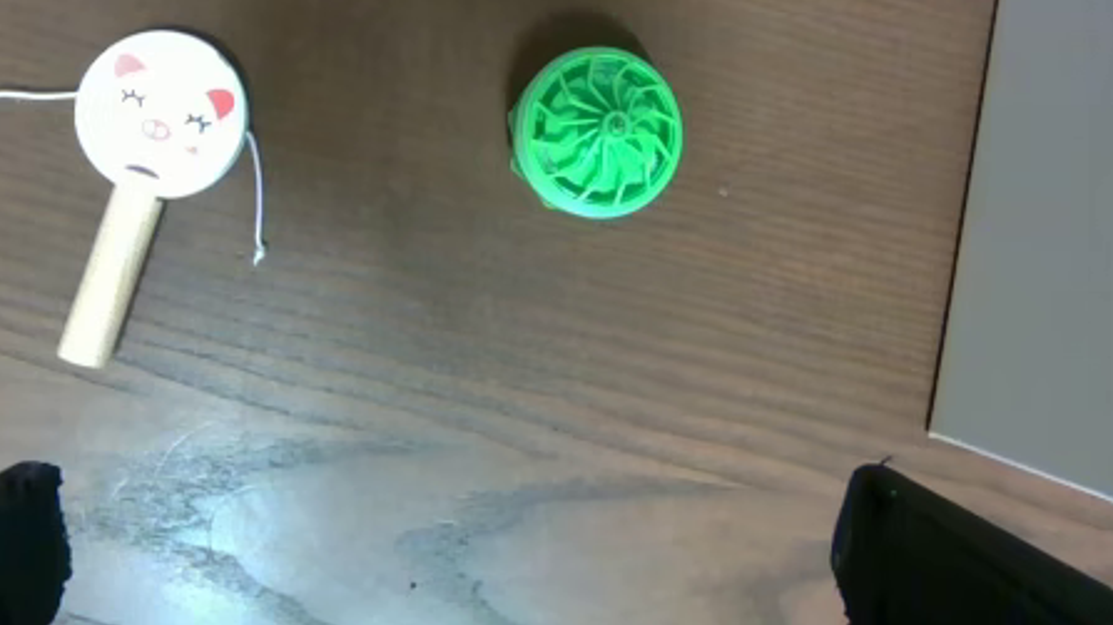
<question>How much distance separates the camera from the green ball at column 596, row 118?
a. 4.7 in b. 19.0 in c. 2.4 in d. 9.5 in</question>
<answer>d</answer>
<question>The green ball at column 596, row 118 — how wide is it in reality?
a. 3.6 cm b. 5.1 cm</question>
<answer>b</answer>
